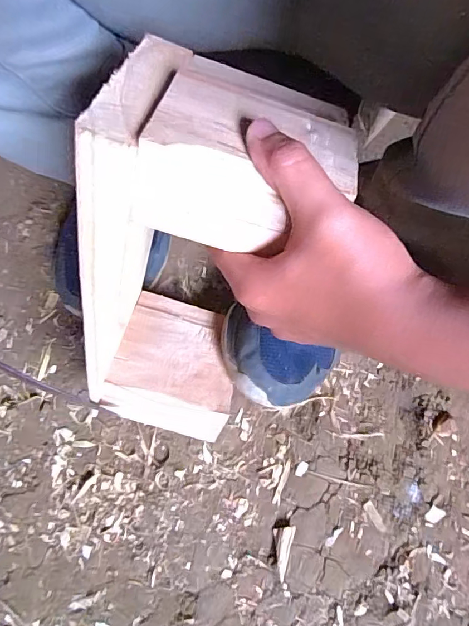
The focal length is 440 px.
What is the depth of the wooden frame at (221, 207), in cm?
32.4
